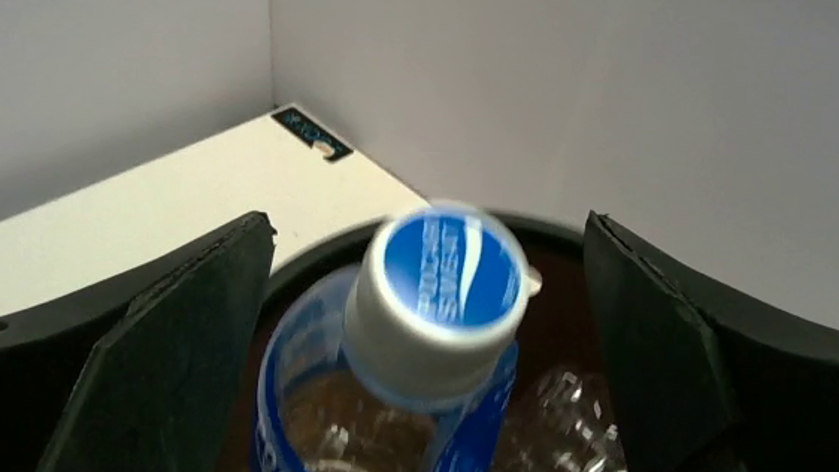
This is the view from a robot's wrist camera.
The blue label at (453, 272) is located 5 centimetres from the end effector's fingertips.
